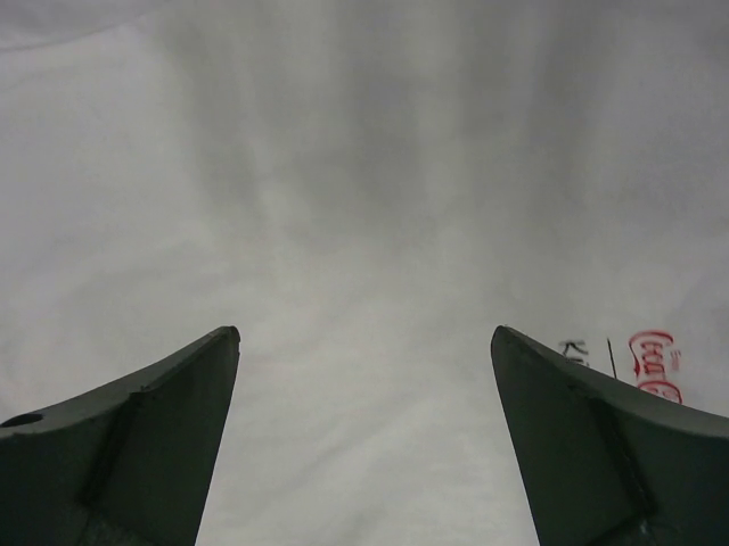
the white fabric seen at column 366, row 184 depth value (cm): 18.0
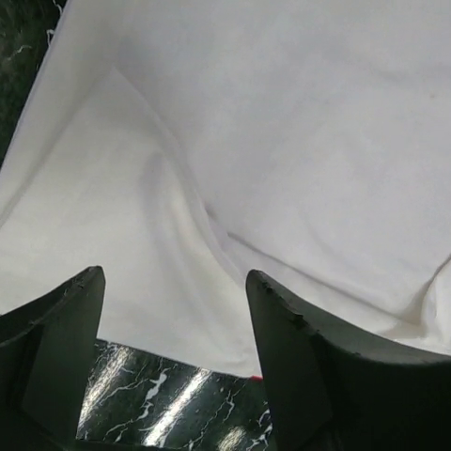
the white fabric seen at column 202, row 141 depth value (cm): 19.9
